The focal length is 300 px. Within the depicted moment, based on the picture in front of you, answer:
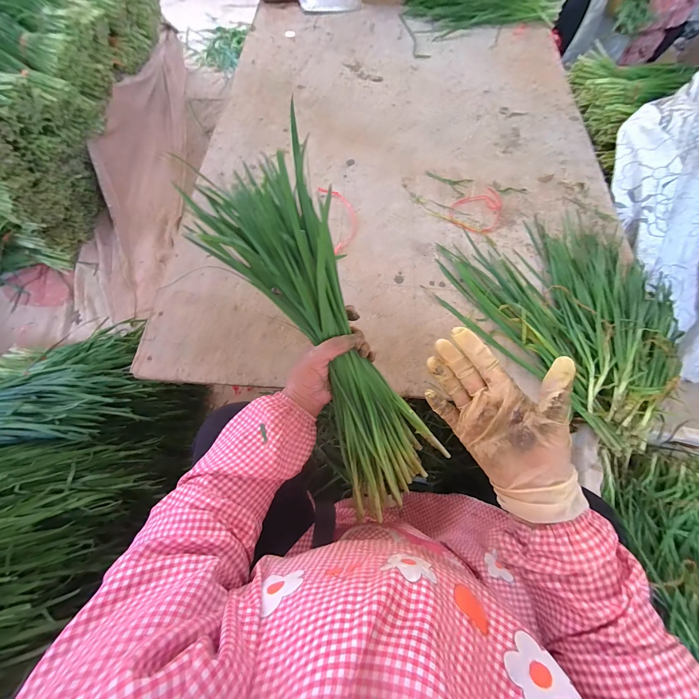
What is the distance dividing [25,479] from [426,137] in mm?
1029

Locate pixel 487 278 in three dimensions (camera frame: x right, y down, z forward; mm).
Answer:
(260, -134, 558)

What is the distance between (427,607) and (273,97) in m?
0.969

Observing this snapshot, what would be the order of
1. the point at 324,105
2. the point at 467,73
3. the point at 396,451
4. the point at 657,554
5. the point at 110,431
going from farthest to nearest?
1. the point at 467,73
2. the point at 324,105
3. the point at 110,431
4. the point at 657,554
5. the point at 396,451

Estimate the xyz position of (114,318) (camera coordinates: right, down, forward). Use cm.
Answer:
(-69.0, -9.0, 86.8)

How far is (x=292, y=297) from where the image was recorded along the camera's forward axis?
33.0 cm

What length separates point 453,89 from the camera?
78.4 centimetres

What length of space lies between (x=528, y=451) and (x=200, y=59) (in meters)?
1.996

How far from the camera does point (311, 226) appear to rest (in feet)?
1.040

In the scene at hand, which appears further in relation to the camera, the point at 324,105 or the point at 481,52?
the point at 481,52

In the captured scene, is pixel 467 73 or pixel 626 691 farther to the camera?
pixel 467 73

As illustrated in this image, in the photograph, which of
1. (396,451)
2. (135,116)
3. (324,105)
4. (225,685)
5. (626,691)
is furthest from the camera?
(135,116)

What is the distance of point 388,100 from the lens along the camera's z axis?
0.751m

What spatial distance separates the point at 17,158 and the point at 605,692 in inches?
52.51

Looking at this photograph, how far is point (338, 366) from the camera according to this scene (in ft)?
1.161

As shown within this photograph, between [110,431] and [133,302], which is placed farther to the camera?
[133,302]

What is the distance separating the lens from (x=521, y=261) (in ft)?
1.944

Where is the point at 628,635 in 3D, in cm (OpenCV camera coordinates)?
(20.9, 21.4, 22.1)

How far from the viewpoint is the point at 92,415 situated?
579 millimetres

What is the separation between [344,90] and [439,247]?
1.710 feet

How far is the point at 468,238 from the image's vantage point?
606 millimetres

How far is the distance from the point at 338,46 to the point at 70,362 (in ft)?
3.496

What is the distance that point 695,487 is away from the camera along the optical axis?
47.6cm
